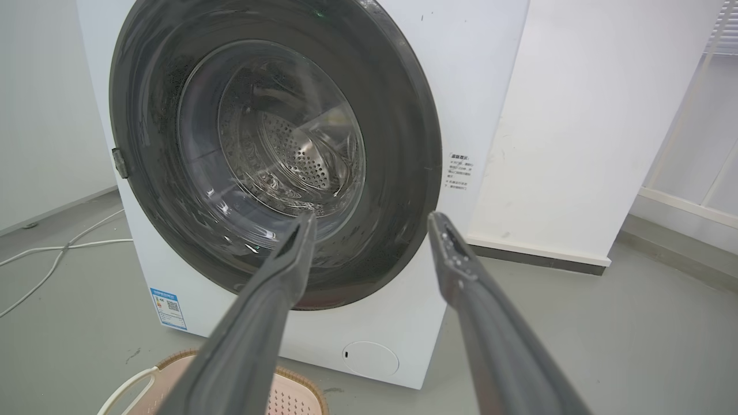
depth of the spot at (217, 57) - 37.9cm
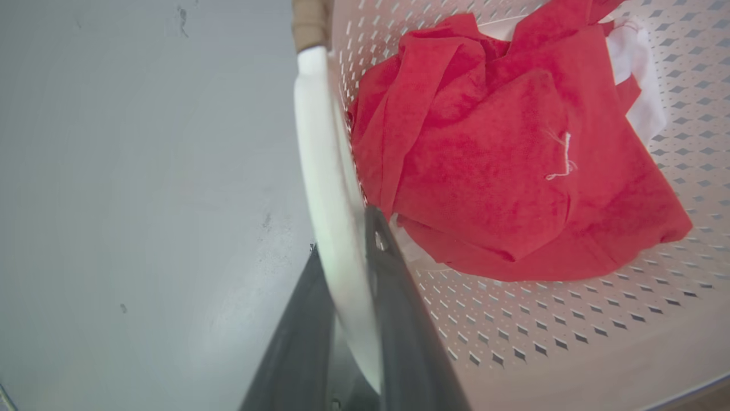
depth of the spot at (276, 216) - 38.0cm
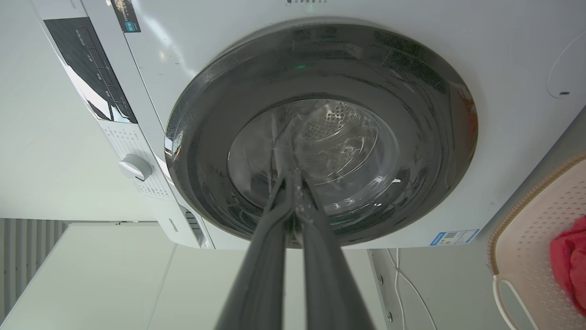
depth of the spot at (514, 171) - 46.3cm
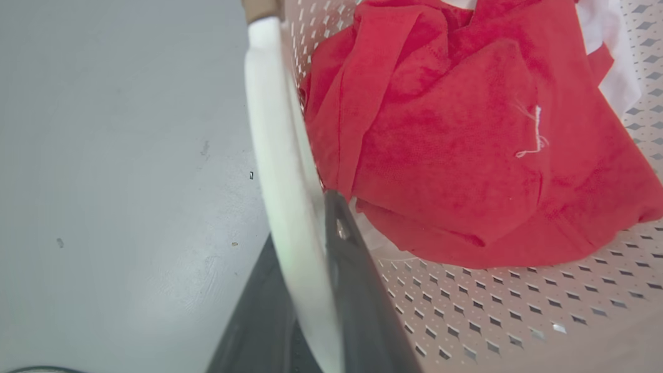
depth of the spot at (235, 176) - 39.0cm
